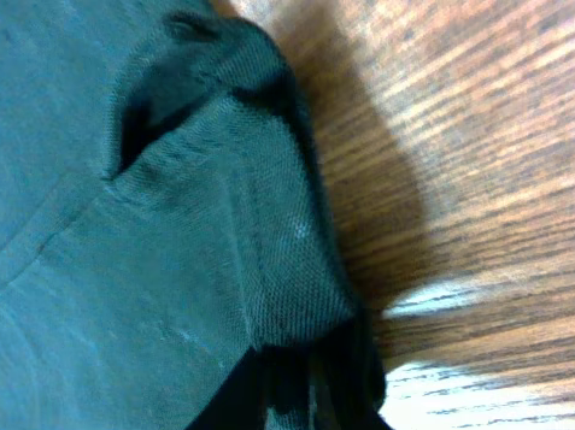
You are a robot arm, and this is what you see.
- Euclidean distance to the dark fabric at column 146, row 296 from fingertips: 5.7 cm
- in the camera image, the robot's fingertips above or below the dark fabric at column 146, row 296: below
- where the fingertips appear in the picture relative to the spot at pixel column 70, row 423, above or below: above
